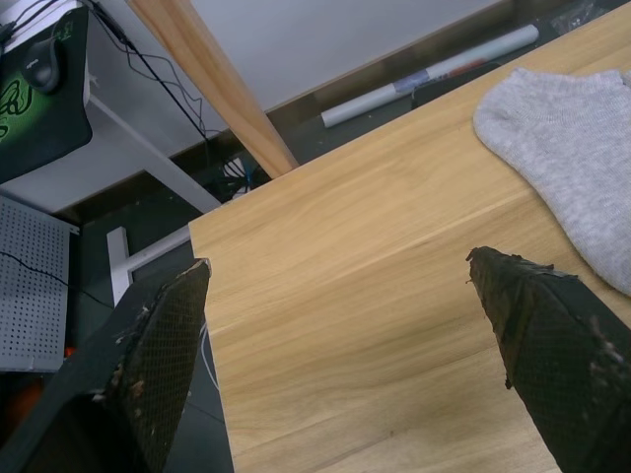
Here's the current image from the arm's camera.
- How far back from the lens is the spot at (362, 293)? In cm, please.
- Roughly 25.8 centimetres from the viewpoint.
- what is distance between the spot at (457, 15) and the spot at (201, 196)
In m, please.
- Approximately 0.818 metres.
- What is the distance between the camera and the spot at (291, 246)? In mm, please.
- Approximately 294 millimetres.
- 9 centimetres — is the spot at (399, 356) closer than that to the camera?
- No.
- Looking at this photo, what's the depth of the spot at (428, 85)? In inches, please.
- It's about 42.6 inches away.
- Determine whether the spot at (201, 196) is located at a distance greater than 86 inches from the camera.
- No.
